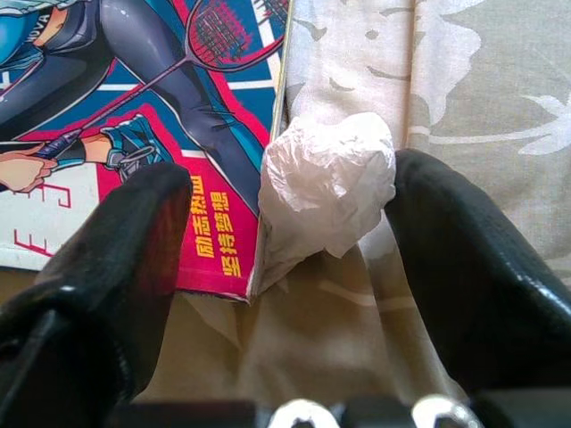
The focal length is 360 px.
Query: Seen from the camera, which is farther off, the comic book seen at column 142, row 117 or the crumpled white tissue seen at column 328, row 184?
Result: The comic book is more distant.
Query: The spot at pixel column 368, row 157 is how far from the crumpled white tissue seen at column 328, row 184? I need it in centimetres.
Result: My estimate is 1.1 centimetres.
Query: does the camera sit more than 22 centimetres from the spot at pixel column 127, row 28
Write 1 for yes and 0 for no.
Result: 0
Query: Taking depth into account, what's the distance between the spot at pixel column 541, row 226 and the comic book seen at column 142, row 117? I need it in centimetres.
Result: Around 14.1 centimetres.
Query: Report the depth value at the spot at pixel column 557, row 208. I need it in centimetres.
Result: Depth: 11.3 centimetres.
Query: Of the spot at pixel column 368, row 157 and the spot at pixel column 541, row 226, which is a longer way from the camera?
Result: The spot at pixel column 541, row 226 is further.
